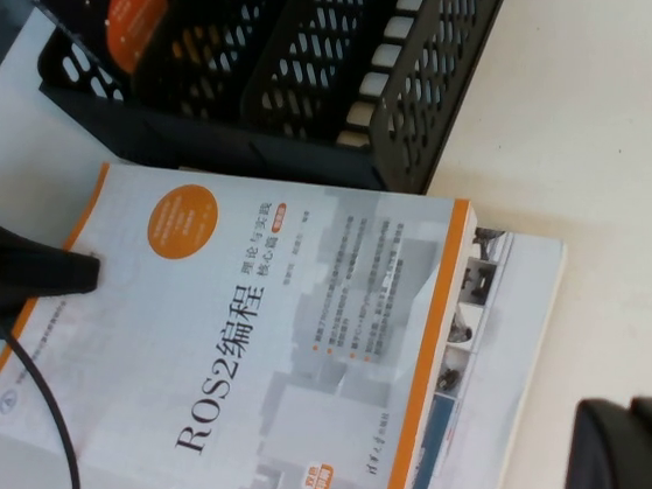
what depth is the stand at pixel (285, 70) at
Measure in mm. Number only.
467
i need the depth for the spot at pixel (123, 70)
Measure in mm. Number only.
485
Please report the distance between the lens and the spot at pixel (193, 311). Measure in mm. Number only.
417
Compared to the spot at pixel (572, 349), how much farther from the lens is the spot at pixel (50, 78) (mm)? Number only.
75
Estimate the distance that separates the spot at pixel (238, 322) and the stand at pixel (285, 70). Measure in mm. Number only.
172
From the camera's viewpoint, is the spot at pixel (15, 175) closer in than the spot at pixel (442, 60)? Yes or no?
no
